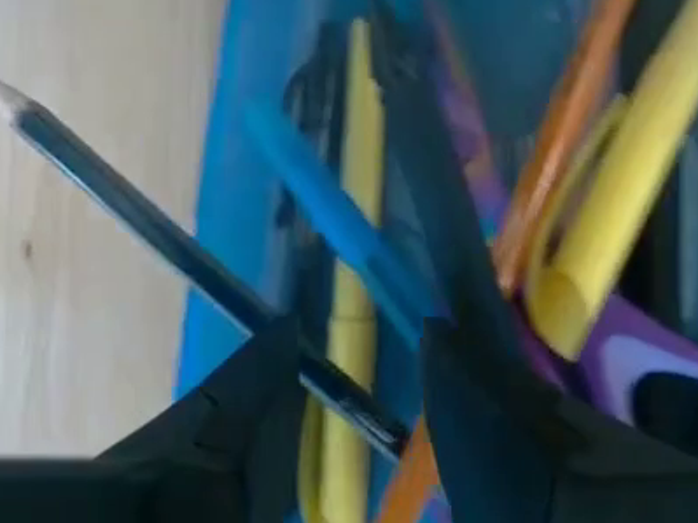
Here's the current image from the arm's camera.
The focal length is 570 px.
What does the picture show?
A dark gripper reaches over a blue container of pens, pencils and other items on a light wooden surface.
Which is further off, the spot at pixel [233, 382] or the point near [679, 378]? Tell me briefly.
The point near [679, 378], by depth.
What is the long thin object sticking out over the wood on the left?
It is a dark pencil.
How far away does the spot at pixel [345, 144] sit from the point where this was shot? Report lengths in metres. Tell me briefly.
0.132 meters from the camera.
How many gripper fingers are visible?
Two gripper fingers are visible.
